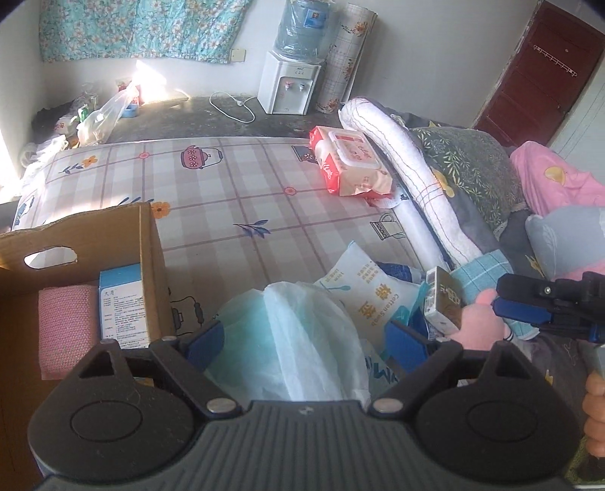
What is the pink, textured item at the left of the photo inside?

An open cardboard box

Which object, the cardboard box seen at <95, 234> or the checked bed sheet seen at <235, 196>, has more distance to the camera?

the checked bed sheet

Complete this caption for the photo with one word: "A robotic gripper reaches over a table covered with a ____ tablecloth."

Checkered

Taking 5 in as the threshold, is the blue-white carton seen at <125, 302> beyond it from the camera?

yes

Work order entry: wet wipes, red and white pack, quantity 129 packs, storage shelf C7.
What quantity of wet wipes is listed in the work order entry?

The listed quantity is 129 packs.

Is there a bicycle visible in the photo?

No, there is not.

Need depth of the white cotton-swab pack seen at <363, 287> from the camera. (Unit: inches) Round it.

about 13 in

